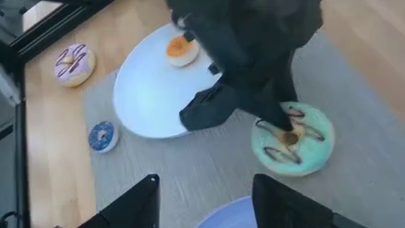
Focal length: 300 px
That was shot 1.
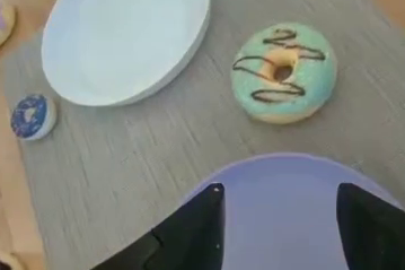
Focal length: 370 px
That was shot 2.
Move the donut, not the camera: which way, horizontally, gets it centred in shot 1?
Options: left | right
right
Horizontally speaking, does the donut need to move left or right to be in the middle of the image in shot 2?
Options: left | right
left
